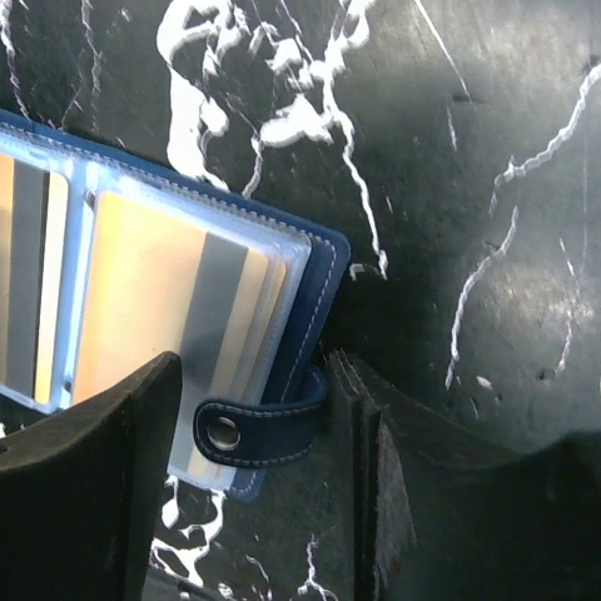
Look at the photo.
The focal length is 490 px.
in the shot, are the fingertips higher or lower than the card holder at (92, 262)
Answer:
The fingertips are lower in the shot.
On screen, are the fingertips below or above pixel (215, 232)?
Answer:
The fingertips appear below pixel (215, 232) in the image.
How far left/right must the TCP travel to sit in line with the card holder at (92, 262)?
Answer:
Around 49 mm left.
